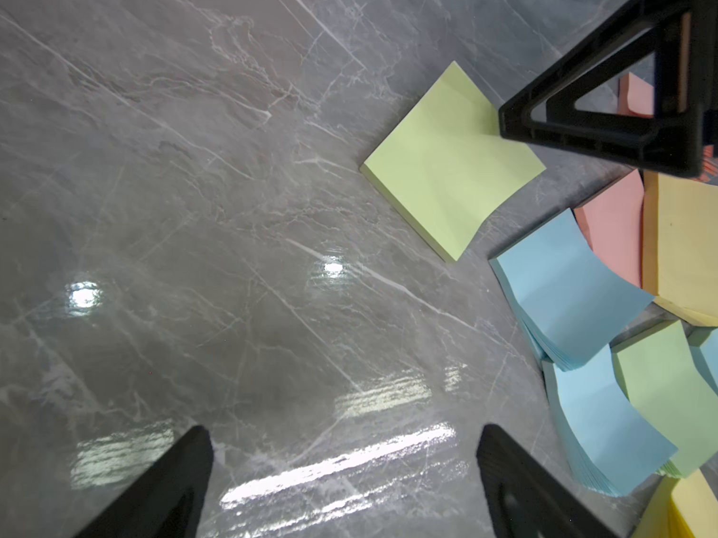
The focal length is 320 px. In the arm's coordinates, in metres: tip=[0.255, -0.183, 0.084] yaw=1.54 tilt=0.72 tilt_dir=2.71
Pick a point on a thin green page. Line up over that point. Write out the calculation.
Thin green page: pixel (444, 167)
Where the gripper would land: (302, 394)
Gap right in the image ≈ 0.081 m
Gap up in the image ≈ 0.120 m
Image right, in the arm's axes = (cos(yaw), sin(yaw)) = (cos(1.54), sin(1.54)) = (0.031, 1.000)
Image up, in the arm's axes = (-sin(yaw), cos(yaw)) = (-1.000, 0.031)
Move = gap right * image right + gap up * image up = 0.081 * (0.031, 1.000) + 0.120 * (-1.000, 0.031) = (-0.117, 0.085) m
Goal = tip + move = (0.255, -0.183) + (-0.117, 0.085) = (0.138, -0.098) m
Distance to move = sqrt((-0.117)^2 + 0.085^2) = 0.145 m
Lined up before moving (within 0.02 m)? 0.145 >= 0.02, so no
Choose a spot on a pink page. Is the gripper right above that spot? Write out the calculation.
Pink page: pixel (609, 216)
Where the gripper would land: (302, 394)
Gap right in the image ≈ 0.221 m
Gap up in the image ≈ 0.104 m
Image right, in the arm's axes = (cos(yaw), sin(yaw)) = (cos(1.54), sin(1.54)) = (0.031, 1.000)
Image up, in the arm's axes = (-sin(yaw), cos(yaw)) = (-1.000, 0.031)
Move = gap right * image right + gap up * image up = 0.221 * (0.031, 1.000) + 0.104 * (-1.000, 0.031) = (-0.097, 0.224) m
Goal = tip + move = (0.255, -0.183) + (-0.097, 0.224) = (0.158, 0.041) m
Distance to move = sqrt((-0.097)^2 + 0.224^2) = 0.244 m
Lined up (within 0.02 m)? 0.244 >= 0.02, so no
